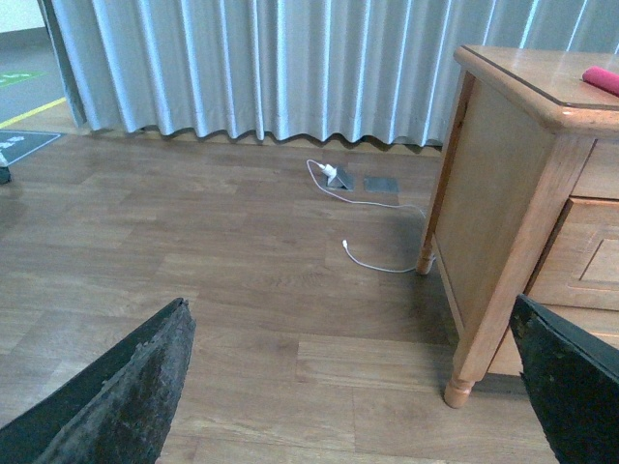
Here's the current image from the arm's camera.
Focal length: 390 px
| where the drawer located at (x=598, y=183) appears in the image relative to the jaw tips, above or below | Above. |
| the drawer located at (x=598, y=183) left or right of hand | Right. |
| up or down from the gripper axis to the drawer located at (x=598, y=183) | Down. |
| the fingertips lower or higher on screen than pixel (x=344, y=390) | Higher. |
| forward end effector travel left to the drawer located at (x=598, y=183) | 12 inches. |
